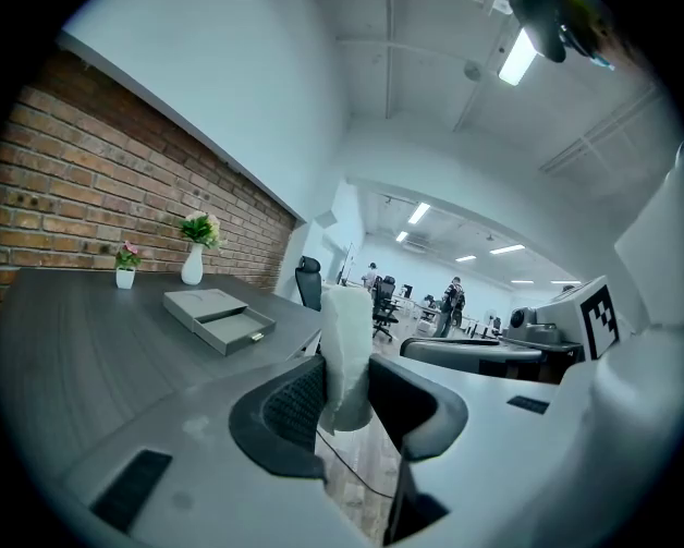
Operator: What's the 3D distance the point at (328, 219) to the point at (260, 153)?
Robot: 1.15 meters.
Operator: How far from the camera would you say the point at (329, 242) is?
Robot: 2.86 meters.
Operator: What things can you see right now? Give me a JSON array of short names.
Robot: ["gripper jaws", "white object held in the gripper", "dark table", "grey box", "white vase with flowers", "small potted plant with pink flowers", "brick wall", "office chairs", "people", "ceiling lights", "black and white square marker"]
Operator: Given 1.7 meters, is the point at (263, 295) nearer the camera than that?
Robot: Yes.
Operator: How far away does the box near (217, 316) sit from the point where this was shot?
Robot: 0.44 meters.
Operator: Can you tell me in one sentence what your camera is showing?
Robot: My gripper is holding a white object beside a dark table with flowers and a grey box on it, next to a brick wall, with people and office chairs in a bright room beyond.
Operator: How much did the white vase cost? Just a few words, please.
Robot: Can't tell from the image.
